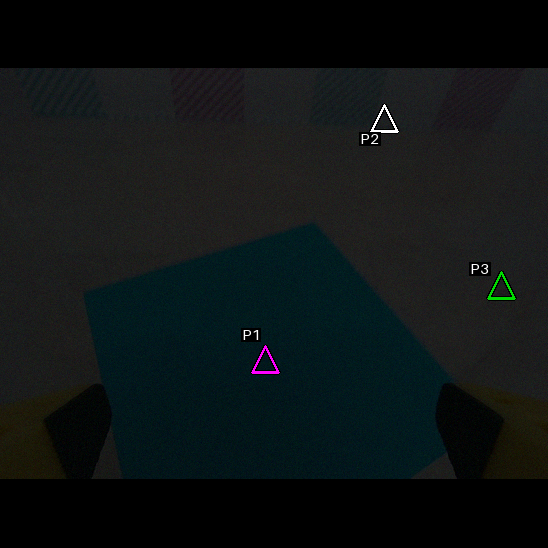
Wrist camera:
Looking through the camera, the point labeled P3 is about 26.1 cm away.
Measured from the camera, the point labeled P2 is 44.7 cm away.
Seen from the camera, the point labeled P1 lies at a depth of 20.8 cm.
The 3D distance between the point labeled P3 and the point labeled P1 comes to 19.7 cm.
